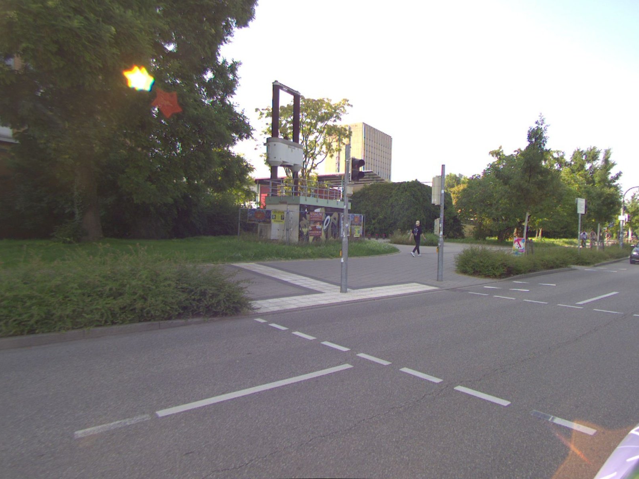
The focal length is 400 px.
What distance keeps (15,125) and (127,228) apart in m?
13.5

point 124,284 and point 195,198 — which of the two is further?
point 195,198

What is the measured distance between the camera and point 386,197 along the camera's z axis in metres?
42.0

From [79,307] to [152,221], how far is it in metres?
16.2

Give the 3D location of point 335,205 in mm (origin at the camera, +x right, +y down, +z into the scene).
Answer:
(929, -1888, 22743)

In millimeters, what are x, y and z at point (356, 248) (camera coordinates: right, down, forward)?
(1823, 405, 19537)

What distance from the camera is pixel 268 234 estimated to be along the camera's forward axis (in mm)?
20967

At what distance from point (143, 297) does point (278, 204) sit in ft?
50.4

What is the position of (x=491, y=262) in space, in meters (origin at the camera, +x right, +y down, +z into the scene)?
(5.86, 0.74, 13.44)

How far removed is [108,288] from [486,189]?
109ft

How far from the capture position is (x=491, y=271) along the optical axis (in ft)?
44.0

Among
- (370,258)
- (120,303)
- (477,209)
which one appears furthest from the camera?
(477,209)

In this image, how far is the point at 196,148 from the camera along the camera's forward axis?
14.3 meters

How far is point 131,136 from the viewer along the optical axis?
12.2m

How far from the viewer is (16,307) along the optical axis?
5.34 metres

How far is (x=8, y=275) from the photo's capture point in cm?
583

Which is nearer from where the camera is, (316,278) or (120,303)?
(120,303)

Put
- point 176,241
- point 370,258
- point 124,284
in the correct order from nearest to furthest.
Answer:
point 124,284, point 370,258, point 176,241

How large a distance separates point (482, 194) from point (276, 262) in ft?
83.2

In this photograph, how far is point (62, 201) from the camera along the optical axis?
2102 centimetres

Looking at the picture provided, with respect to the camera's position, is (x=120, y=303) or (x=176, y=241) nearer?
(x=120, y=303)

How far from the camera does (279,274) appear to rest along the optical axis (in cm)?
1171

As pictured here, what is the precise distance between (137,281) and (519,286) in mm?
9684
